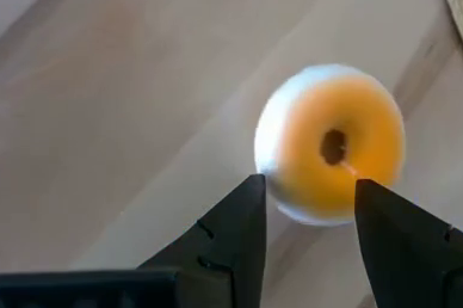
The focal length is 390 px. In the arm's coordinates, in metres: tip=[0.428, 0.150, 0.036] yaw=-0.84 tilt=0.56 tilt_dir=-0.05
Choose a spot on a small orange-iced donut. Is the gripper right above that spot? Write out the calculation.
Small orange-iced donut: at (328, 142)
Where the gripper would land: (305, 190)
Gap right in the picture ≈ 0.009 m
Gap up in the picture ≈ 0.015 m
Picture right, in the arm's axes = (cos(yaw), sin(yaw)) = (cos(-0.84), sin(-0.84)) = (0.667, -0.745)
Picture up, in the arm's axes = (-sin(yaw), cos(yaw)) = (0.745, 0.667)
Move = gap right * picture right + gap up * picture up = 0.009 * (0.667, -0.745) + 0.015 * (0.745, 0.667) = (0.017, 0.003) m
Target = tip + move = (0.428, 0.150) + (0.017, 0.003) = (0.445, 0.153) m
Distance to move = sqrt(0.017^2 + 0.003^2) = 0.017 m
Lined up (within 0.02 m)? 0.017 < 0.02, so yes
